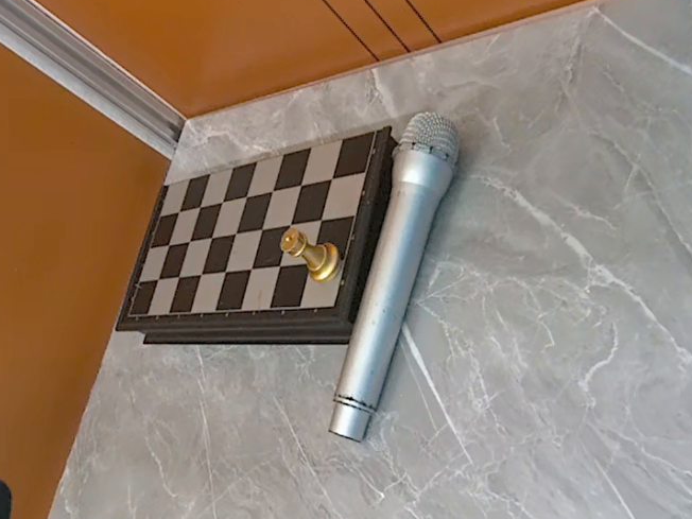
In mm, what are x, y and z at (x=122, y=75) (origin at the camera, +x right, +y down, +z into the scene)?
(-271, -203, 875)

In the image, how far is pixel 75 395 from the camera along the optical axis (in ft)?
2.738

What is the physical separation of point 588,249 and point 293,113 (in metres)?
0.377

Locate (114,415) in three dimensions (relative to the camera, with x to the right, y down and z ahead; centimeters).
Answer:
(-24.5, 15.5, 73.2)

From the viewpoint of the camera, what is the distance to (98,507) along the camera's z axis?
2.245 feet

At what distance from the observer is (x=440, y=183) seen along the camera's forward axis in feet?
1.744

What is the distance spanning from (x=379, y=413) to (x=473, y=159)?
0.193m

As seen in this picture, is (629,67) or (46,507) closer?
(629,67)

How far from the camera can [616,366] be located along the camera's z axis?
0.415 metres

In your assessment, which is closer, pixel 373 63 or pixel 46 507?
pixel 373 63

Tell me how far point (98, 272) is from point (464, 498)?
584 millimetres

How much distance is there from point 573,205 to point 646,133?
0.196ft

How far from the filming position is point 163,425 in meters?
0.670

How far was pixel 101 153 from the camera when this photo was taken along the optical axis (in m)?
0.883

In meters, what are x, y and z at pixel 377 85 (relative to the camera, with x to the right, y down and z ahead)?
(0.027, -0.146, 0.670)

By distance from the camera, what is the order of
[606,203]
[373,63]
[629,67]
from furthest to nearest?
[373,63], [629,67], [606,203]

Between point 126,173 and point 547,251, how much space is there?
0.603 meters

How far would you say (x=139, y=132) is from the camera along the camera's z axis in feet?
2.992

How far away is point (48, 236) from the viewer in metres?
0.825

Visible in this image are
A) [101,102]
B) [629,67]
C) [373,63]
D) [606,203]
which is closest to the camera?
[606,203]

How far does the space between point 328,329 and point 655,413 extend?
0.797 ft

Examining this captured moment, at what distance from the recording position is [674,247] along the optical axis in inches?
16.68
